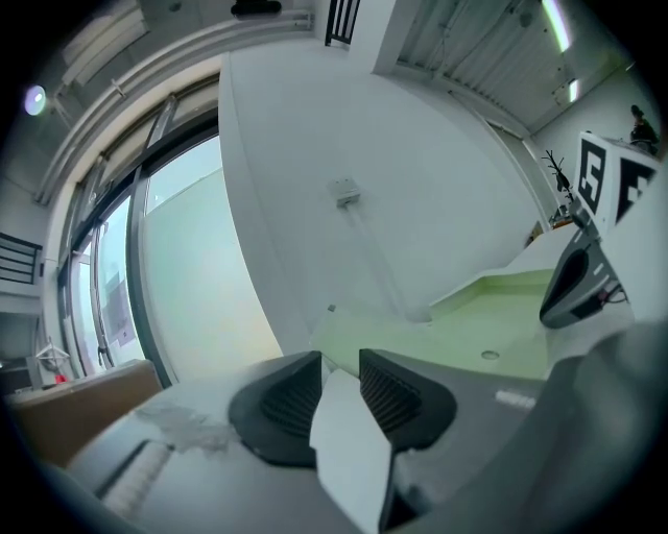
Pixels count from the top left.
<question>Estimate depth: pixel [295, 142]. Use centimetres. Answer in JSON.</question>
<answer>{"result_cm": 52.0}</answer>
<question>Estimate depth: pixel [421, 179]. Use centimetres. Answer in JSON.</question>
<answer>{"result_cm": 57.3}</answer>
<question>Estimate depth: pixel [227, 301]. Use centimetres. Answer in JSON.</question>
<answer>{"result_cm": 68.8}</answer>
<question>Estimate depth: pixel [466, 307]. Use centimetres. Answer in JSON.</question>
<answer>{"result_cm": 38.2}</answer>
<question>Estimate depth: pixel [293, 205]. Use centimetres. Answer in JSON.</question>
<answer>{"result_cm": 47.9}</answer>
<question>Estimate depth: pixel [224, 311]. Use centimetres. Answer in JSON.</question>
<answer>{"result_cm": 68.1}</answer>
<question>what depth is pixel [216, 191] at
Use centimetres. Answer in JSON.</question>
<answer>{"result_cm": 75.1}</answer>
